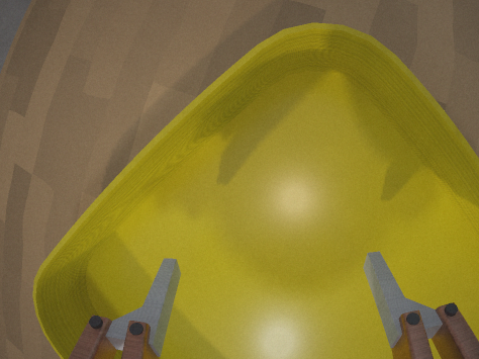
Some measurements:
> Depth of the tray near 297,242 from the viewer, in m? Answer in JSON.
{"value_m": 0.128}
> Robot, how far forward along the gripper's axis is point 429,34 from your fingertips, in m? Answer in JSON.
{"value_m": 0.070}
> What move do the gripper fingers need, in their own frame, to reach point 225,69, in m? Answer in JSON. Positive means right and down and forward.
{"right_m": -0.022, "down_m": -0.062, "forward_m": 0.070}
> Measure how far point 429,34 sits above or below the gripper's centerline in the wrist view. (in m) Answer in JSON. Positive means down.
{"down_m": -0.087}
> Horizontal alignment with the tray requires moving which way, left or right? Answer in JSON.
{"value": "right"}
